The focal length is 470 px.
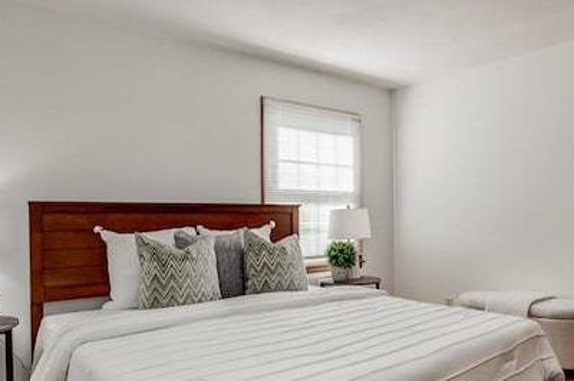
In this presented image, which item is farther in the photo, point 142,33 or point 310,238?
point 310,238

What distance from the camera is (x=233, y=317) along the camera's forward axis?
2.54 meters

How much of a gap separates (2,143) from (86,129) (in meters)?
0.50

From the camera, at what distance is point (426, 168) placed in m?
4.85

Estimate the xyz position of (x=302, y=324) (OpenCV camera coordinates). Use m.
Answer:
(0.08, 0.67, 2.32)

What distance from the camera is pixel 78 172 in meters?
3.29

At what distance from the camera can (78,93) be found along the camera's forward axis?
10.9ft

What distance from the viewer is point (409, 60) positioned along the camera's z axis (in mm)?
4213

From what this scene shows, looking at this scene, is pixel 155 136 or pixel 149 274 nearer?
pixel 149 274

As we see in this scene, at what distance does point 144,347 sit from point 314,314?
3.06 feet

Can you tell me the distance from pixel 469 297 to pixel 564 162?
136 cm

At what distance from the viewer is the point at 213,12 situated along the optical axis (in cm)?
324

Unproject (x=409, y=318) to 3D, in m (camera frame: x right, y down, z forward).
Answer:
(0.65, 0.68, 2.41)

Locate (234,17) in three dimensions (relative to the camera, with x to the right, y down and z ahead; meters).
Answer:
(-0.35, -1.19, 3.32)

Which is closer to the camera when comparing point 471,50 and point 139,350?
point 139,350

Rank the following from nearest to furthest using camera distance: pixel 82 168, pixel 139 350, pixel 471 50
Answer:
pixel 139 350 → pixel 82 168 → pixel 471 50

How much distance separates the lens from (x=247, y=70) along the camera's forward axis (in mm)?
4115

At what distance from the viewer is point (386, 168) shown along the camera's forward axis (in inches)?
204

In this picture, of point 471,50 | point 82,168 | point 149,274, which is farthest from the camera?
point 471,50

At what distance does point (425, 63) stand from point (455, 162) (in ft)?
3.33

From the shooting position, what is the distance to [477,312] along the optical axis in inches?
99.9

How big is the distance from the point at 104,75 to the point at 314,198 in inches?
82.8

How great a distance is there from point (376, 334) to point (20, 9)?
2.96 metres
